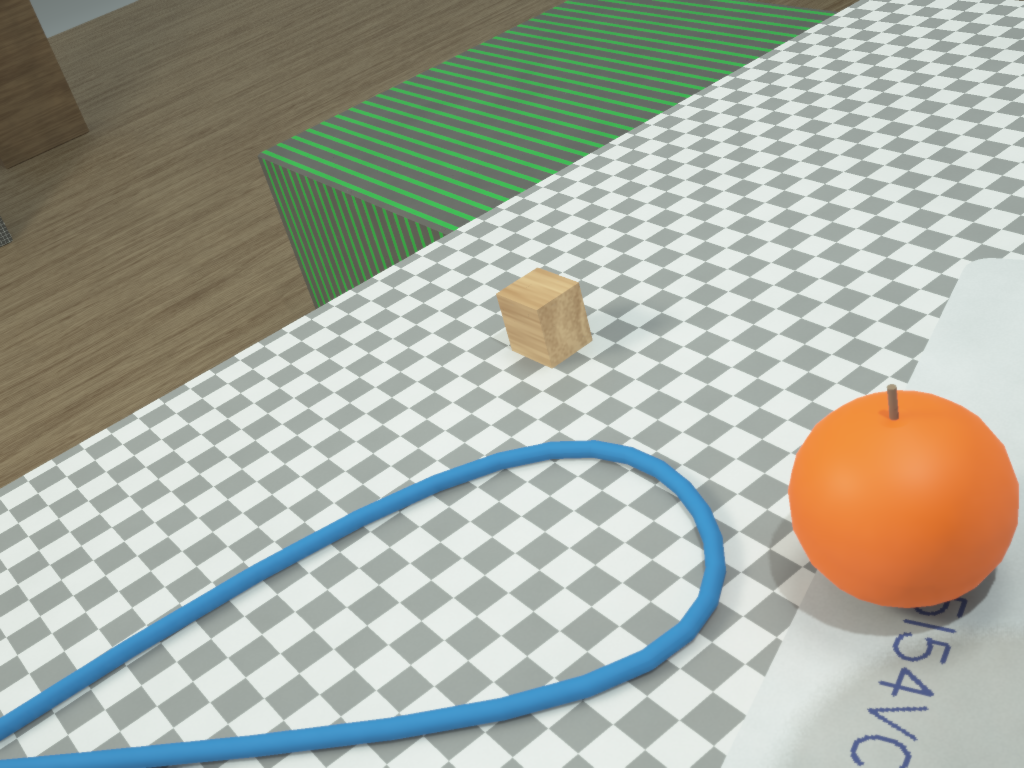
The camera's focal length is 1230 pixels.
the block at pixel (545, 317) depth (centimetres):
47.7
distance camera to the spot at pixel (985, 539) (centimetres):
31.5
farther of the spot at pixel (753, 22) and the spot at pixel (877, 484):
spot at pixel (753, 22)
depth of the spot at pixel (285, 743) (centimetres):
35.2
nearest to cam (the spot at pixel (2, 603)|the spot at pixel (190, 366)):
spot at pixel (2, 603)
